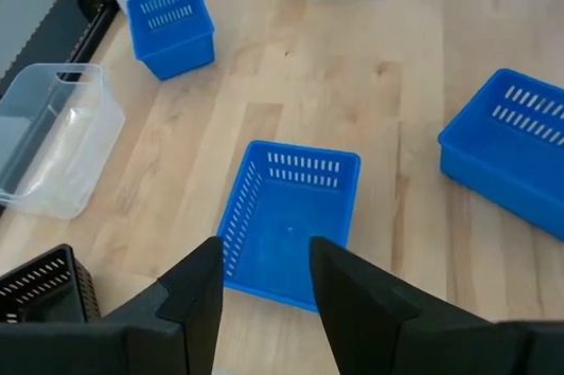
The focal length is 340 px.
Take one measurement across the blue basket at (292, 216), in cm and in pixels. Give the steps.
Actual size ≈ 11.3 cm
Opposite edges: (227, 202), (348, 236)
Apparent size = √((348 - 227)² + (236 - 202)²) = 126 px
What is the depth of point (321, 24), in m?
0.50
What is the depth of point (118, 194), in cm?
43.3
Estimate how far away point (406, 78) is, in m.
0.42
